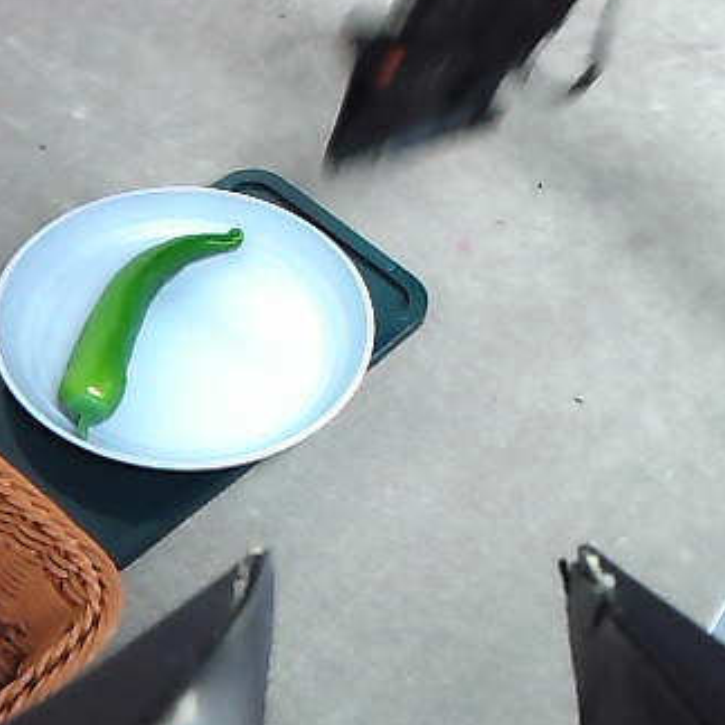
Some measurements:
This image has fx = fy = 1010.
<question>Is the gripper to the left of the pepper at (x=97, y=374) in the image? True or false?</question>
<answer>false</answer>
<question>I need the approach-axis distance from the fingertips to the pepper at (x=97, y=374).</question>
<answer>approx. 38 cm</answer>
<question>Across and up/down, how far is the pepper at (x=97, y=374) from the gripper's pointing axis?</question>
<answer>left: 17 cm / down: 11 cm</answer>
